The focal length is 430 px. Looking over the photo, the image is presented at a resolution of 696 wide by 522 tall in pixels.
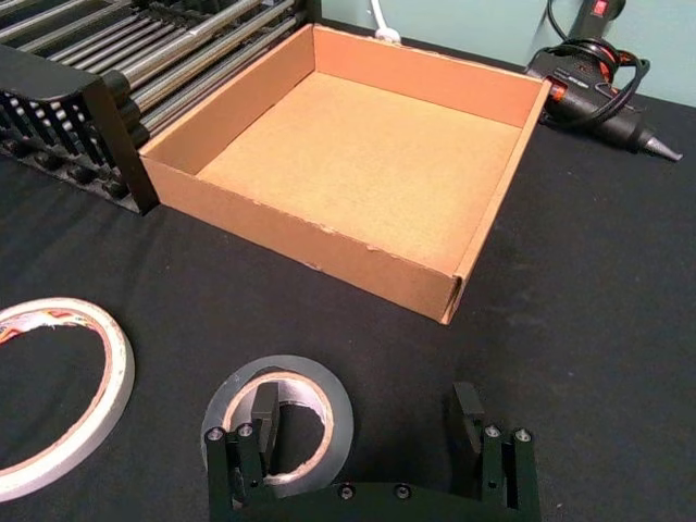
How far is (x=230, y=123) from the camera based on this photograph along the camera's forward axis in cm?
30.7

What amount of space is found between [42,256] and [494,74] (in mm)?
324

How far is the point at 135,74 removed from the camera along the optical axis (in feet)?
0.766

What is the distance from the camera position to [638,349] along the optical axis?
21.1cm

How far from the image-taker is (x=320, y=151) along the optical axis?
1.016ft

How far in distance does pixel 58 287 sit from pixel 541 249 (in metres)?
0.276

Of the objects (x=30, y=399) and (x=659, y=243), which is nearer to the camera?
(x=30, y=399)

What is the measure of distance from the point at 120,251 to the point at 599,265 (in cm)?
28.0

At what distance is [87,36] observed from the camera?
40.1 centimetres

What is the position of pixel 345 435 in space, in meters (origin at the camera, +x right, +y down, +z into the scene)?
(-0.002, 0.066, 0.166)

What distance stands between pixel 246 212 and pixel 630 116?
274 mm

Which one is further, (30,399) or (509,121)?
(509,121)

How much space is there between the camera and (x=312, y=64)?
1.233ft

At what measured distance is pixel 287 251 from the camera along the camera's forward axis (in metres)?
0.244

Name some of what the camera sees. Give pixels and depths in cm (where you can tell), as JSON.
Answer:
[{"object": "white tape", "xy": [117, 375], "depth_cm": 19.2}, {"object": "brown box", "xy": [317, 233], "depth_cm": 21.8}, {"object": "black glue gun", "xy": [593, 76], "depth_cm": 30.8}, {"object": "silver tape", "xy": [280, 418]}]

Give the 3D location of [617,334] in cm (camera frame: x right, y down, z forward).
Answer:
(13.6, 3.4, 21.7)

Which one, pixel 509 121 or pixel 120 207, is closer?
pixel 120 207

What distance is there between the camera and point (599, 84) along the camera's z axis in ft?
0.999
